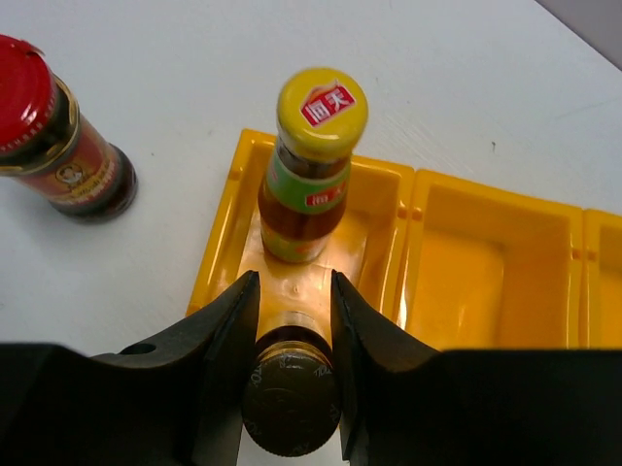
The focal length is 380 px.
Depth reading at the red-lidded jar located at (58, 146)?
Approximately 21 cm.
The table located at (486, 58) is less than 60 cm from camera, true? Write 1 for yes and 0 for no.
1
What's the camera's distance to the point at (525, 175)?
Approximately 35 cm.
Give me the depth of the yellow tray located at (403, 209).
Approximately 25 cm.
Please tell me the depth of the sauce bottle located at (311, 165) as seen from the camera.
Approximately 15 cm.
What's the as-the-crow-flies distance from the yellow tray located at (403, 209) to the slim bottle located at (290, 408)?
Approximately 18 cm.
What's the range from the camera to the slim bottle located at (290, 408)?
Approximately 10 cm.
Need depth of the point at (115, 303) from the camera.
Approximately 29 cm.
